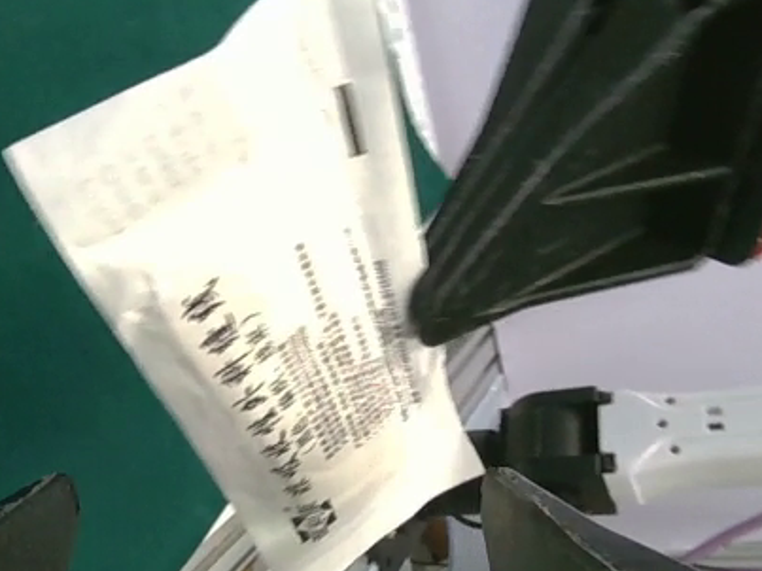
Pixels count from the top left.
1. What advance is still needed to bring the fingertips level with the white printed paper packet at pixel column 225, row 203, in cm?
Still 0.7 centimeters.
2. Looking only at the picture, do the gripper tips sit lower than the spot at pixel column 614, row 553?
No.
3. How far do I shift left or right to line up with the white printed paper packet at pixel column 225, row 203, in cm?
It comes to 0.5 centimeters to the left.
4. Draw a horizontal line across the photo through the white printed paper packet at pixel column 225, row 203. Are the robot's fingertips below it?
Yes.
